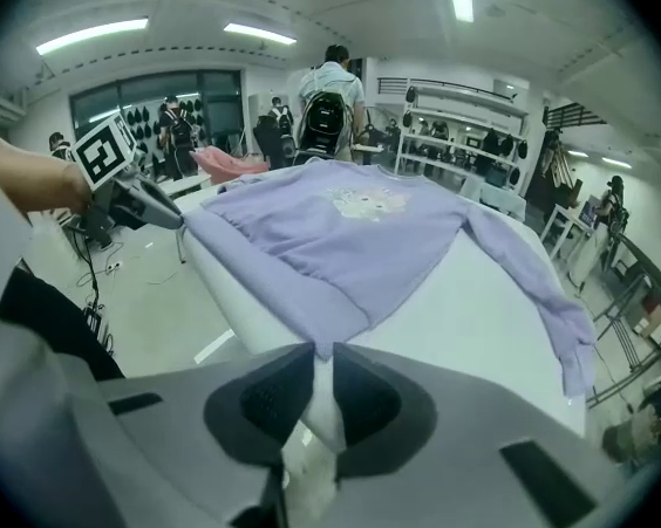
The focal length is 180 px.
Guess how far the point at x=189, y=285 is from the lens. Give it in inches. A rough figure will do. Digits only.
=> 45
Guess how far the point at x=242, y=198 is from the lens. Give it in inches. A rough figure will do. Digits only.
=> 12
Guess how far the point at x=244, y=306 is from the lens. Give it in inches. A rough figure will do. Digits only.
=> 6
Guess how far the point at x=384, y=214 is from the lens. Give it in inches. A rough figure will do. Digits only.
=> 11
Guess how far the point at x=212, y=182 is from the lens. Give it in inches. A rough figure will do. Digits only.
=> 53
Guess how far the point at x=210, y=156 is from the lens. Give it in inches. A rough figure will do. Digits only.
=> 57
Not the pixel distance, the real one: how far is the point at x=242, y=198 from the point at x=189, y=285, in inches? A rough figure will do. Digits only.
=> 50
